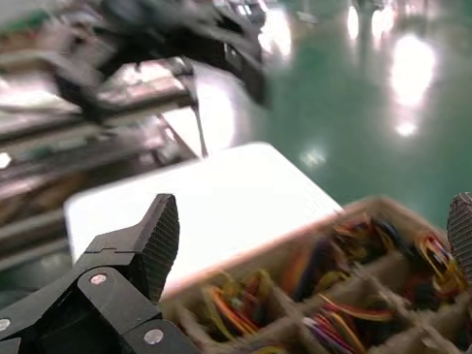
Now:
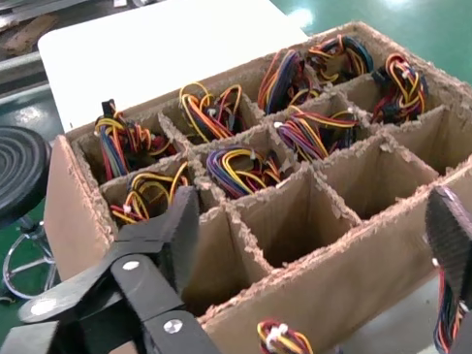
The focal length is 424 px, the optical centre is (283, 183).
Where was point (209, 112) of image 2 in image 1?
[233, 302]
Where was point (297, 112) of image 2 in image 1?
[327, 304]
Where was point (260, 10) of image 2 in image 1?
[278, 169]
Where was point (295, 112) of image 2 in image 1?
[325, 304]
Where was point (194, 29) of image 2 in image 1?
[215, 190]
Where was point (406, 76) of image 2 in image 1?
[440, 258]
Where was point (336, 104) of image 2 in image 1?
[369, 290]
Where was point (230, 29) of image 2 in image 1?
[249, 189]
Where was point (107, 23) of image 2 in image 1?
[132, 184]
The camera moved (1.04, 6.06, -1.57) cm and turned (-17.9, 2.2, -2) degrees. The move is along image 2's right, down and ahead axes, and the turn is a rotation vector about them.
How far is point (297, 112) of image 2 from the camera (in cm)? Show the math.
In image 1: (327, 304)
Lens distortion: small
Without the rotation = (327, 304) rotated by (17.9, -2.2, 2) degrees = (307, 169)
Disparity in y = 169 − 112 = 57 px
Pixels from centre = 169 − 183 = -14 px
Depth = (focal length × move down − pixels from centre × move ahead) ÷ disparity = (424 × 6.06 − (-14) × (-1.57)) ÷ 57 = (2569.44 − 21.98) ÷ 57 = 2547.46 ÷ 57 = 44.7 cm
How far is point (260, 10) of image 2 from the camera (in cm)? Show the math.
In image 1: (278, 169)
Lens distortion: small
Without the rotation = (278, 169) rotated by (17.9, -2.2, 2) degrees = (264, 30)
Disparity in y = 30 − 10 = 20 px
Pixels from centre = 30 − 183 = -153 px
Depth = (focal length × move down − pixels from centre × move ahead) ÷ disparity = (424 × 6.06 − (-153) × (-1.57)) ÷ 20 = (2569.44 − 240.21) ÷ 20 = 2329.23 ÷ 20 = 116.5 cm
